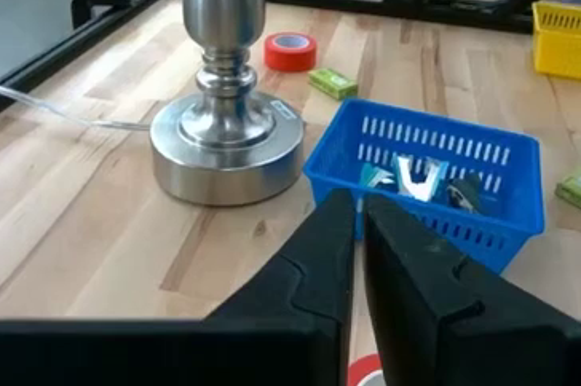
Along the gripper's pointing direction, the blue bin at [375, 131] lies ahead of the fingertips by 0.31 metres.
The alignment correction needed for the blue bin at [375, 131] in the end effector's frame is 0.04 metres right and 0.10 metres down.
